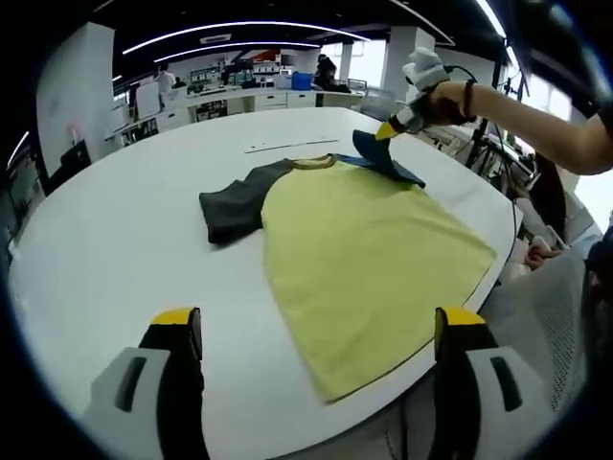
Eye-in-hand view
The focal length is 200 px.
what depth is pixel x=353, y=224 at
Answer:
Roughly 29.7 centimetres
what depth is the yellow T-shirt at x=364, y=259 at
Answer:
Roughly 25.1 centimetres
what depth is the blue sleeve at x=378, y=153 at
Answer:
Roughly 37.1 centimetres
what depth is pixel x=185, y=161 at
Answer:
Roughly 45.5 centimetres
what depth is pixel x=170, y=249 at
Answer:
Roughly 23.7 centimetres
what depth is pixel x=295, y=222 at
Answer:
Roughly 28.7 centimetres
